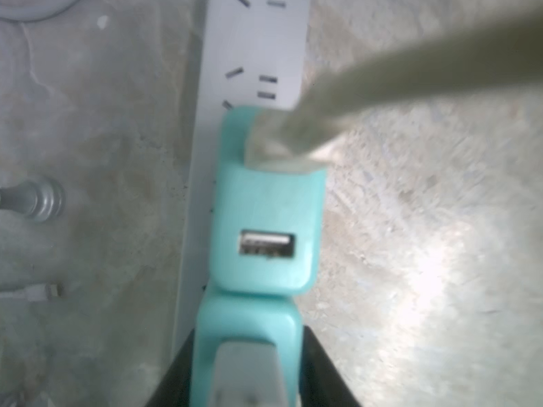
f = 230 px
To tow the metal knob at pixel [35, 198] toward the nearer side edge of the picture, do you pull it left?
yes
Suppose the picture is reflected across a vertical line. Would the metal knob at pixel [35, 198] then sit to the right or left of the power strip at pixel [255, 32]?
right
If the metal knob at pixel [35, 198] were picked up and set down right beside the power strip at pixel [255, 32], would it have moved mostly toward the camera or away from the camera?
toward the camera
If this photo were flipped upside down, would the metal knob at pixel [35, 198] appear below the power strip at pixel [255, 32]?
no
